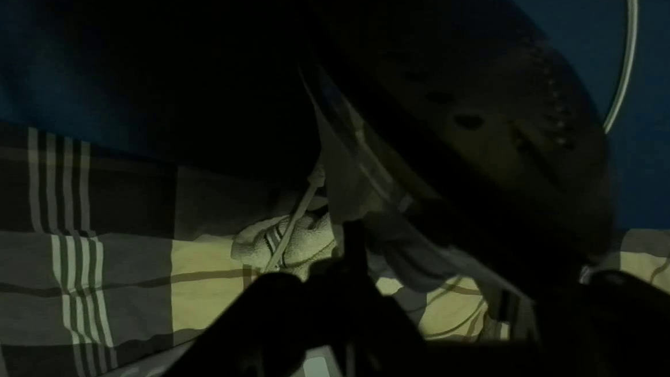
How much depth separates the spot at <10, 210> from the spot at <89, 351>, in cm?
11.4 centimeters
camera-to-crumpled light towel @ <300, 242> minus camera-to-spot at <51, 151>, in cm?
6.1 centimeters
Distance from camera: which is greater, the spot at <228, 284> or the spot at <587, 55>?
the spot at <228, 284>
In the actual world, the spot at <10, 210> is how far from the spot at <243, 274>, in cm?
20.6 centimeters
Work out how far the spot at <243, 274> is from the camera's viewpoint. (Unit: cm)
44.5 centimeters
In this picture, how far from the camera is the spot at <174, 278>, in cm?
41.9 centimeters
